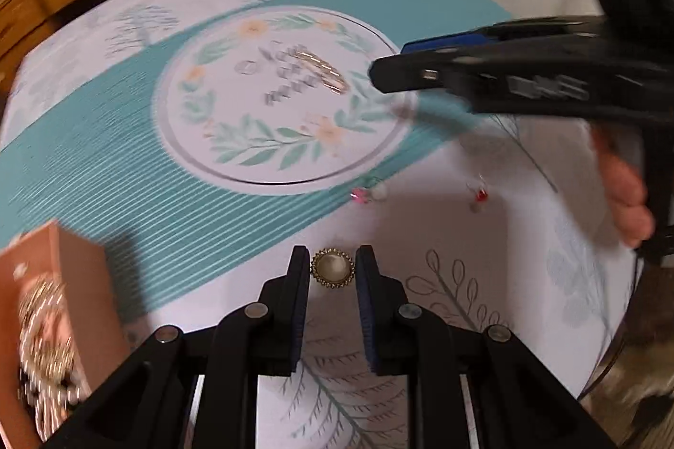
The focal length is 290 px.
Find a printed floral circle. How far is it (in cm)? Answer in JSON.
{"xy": [281, 105], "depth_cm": 19.7}
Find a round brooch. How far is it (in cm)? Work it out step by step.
Location: (332, 269)
Edge pixels: (332, 248), (332, 288)
Size in pixels = 288 - 248 = 40 px
True size ≈ 2.0 cm
Distance from the camera = focal length · true size / size in pixels = 290 · 2.0 / 40 = 14.5 cm
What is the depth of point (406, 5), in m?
0.278
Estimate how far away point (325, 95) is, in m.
0.203
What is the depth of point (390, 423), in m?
0.112
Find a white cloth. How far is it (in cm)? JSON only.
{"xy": [425, 240], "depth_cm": 16.0}
